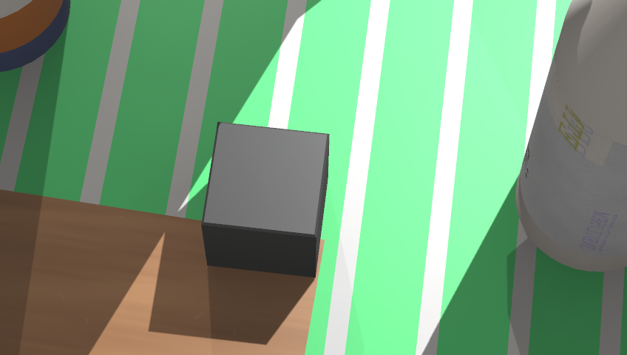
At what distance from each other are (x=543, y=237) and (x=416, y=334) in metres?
0.060

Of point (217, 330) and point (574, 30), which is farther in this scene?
point (217, 330)

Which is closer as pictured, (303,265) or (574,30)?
(574,30)

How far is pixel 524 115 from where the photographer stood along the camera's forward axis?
25.29 inches

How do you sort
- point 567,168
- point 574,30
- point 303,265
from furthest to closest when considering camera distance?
point 303,265
point 567,168
point 574,30

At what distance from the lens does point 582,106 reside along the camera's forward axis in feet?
1.689

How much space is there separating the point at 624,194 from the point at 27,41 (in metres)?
0.241

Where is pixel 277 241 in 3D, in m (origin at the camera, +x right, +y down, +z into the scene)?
(-0.013, 0.023, 0.584)

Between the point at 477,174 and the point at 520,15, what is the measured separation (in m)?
0.074

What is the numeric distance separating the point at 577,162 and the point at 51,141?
0.212m

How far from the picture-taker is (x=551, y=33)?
65.8 cm

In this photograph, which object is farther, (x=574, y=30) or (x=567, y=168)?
(x=567, y=168)

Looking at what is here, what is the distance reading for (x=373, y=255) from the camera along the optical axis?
0.617m

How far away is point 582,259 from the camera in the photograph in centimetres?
60.6

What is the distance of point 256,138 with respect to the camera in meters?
0.591

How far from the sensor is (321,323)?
1.988 ft

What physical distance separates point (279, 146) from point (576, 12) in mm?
130

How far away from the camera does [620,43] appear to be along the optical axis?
0.490 meters

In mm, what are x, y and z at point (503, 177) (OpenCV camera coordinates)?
(74, 0, 631)

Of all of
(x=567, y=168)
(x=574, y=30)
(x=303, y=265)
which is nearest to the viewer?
(x=574, y=30)

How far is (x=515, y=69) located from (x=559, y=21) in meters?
0.029

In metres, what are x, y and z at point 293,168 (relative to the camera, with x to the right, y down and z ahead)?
(-0.007, -0.003, 0.587)

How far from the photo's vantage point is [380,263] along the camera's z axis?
24.25 inches
